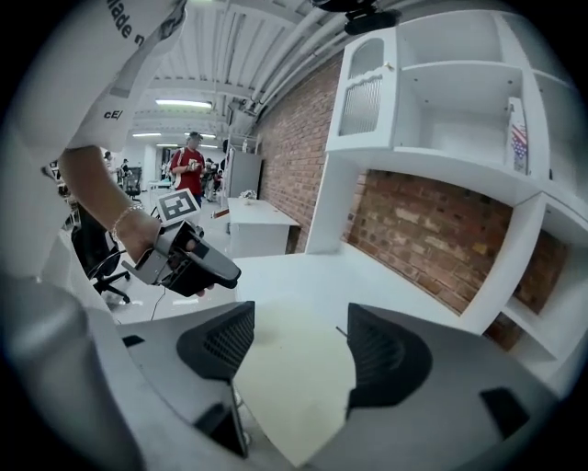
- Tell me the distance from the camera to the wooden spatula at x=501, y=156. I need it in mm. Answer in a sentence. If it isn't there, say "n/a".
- n/a
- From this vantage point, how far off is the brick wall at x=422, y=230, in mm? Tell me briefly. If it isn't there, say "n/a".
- Somewhere near 484 mm.
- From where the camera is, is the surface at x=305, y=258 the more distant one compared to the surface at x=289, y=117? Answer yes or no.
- no
